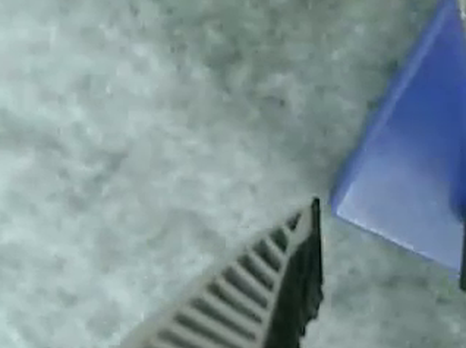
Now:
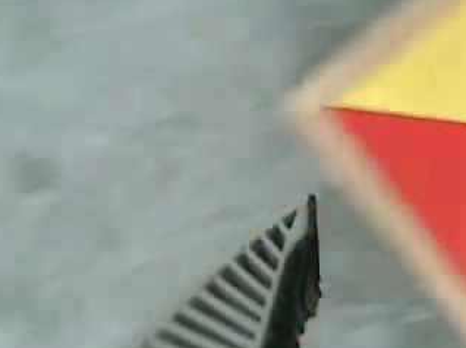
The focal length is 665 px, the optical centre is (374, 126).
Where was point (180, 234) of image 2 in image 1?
out of view
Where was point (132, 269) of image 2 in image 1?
out of view
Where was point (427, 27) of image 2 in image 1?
out of view
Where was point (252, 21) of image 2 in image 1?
out of view
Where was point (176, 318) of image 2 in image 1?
on the gripper
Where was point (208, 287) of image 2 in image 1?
on the gripper
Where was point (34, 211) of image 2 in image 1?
out of view
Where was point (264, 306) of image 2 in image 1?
on the gripper
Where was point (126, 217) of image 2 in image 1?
out of view
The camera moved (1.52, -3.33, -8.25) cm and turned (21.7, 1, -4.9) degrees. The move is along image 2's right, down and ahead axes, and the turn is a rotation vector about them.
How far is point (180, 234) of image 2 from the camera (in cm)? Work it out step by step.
Match in image 1: out of view, so can't triangulate
Depth by eye ≈ 19.6 cm
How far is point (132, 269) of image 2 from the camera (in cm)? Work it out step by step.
Match in image 1: out of view, so can't triangulate
Depth by eye ≈ 19.7 cm
